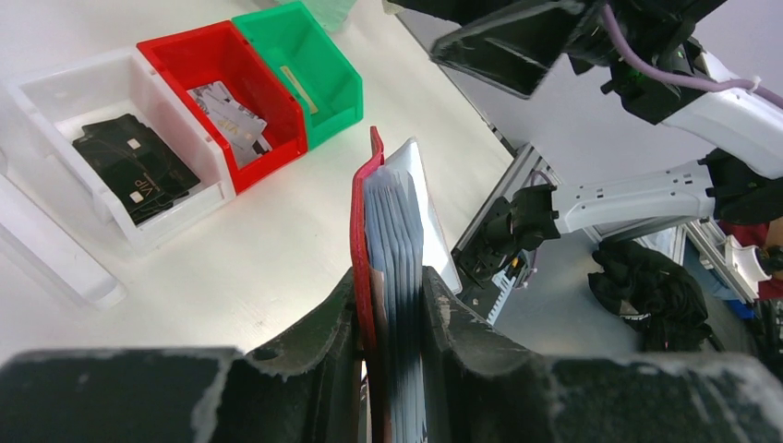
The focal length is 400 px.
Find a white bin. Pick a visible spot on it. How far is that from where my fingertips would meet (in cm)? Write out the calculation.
Where the fingertips would meet: at (392, 272), depth ≈ 14.9 cm
White bin: at (79, 94), depth ≈ 40.3 cm
Ahead = object depth - fingertip depth = 40.3 - 14.9 = 25.4 cm
Right of the fingertips ≈ -32.3 cm
Down from the fingertips ≈ -14.9 cm
Total distance = √(ahead² + right² + down²) = √(25.4² + (-32.3)² + (-14.9)²) = 43.7 cm
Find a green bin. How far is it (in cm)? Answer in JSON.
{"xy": [281, 29], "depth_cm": 56.6}
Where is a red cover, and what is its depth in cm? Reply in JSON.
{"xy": [376, 377], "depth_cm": 11.3}
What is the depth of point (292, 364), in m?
0.066
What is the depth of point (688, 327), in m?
0.861
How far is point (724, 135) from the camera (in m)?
0.405
